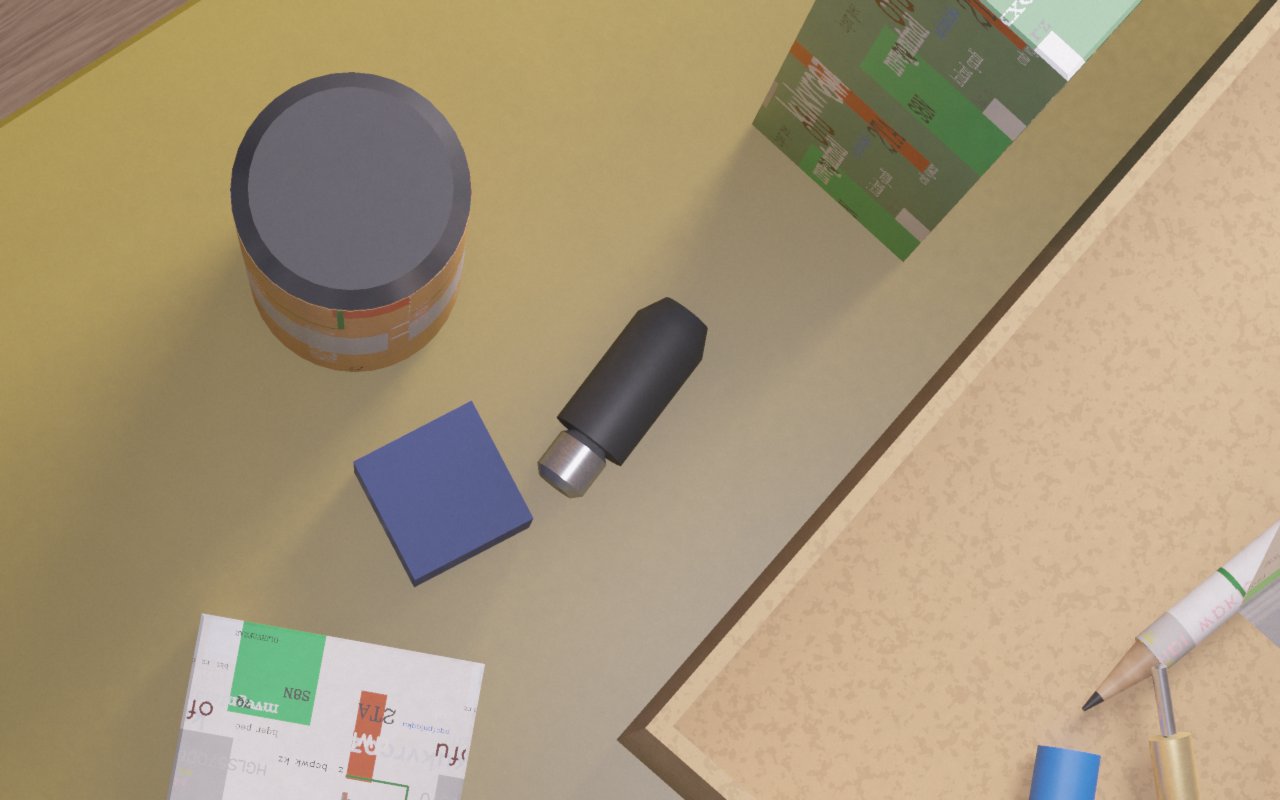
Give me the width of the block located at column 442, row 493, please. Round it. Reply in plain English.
Close to 3 centimetres.
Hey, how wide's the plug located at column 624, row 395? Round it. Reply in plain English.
I'd estimate 2 centimetres.
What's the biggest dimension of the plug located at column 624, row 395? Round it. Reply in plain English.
I'd say 6 centimetres.
